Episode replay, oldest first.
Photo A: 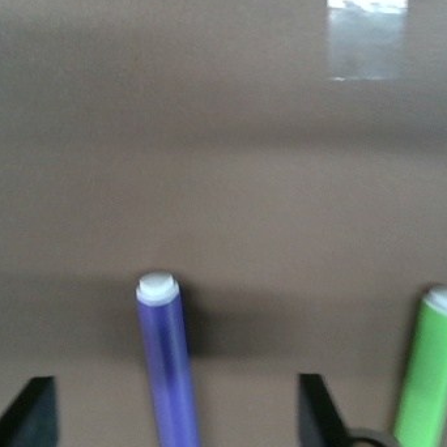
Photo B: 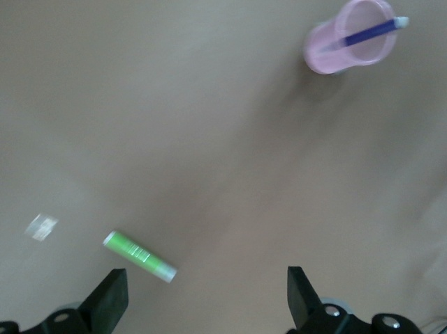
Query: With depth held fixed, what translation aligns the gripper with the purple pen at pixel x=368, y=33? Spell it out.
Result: eight inches to the right, nine inches up
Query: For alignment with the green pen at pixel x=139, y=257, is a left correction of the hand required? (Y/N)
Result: Y
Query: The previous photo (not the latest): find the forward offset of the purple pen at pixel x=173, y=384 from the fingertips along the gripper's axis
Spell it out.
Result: one inch
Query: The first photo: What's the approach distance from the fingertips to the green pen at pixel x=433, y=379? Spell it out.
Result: one inch
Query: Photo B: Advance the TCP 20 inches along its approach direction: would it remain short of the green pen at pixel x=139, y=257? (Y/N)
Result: N
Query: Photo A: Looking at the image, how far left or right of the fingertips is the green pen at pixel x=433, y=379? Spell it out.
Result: four inches to the right
